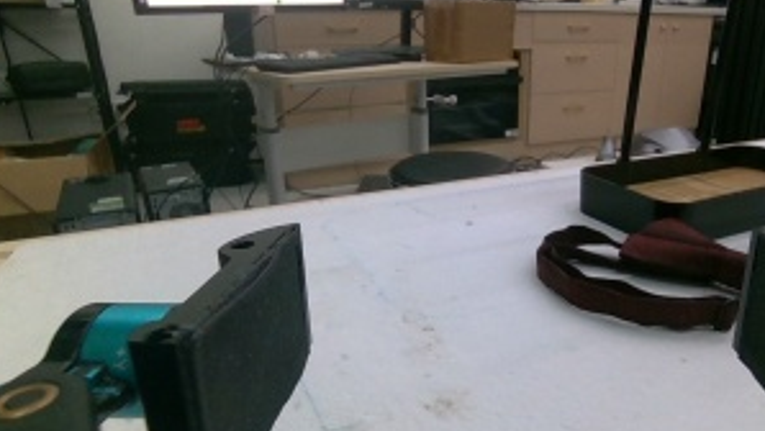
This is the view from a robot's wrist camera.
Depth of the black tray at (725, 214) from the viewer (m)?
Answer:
0.358 metres
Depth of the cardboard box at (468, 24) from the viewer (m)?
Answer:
1.620 metres
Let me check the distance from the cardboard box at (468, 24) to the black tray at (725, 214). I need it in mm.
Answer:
1403 millimetres
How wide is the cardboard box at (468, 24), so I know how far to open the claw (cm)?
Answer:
17.1 centimetres
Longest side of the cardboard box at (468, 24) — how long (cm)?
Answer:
26.6 centimetres
